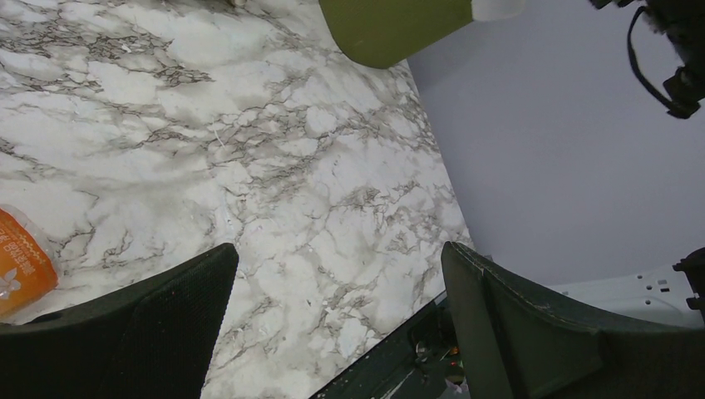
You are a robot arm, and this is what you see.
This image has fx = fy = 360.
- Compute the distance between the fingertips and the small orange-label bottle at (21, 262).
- 0.192 m.
